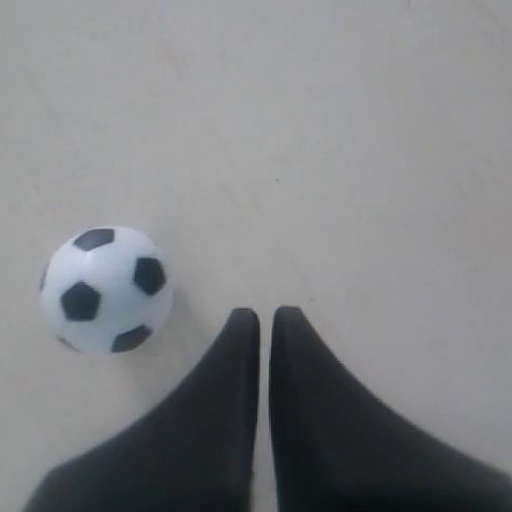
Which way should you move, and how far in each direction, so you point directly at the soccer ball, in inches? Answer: 1.6 inches to the left, 0.6 inches up
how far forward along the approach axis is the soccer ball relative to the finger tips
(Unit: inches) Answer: 0.6 inches
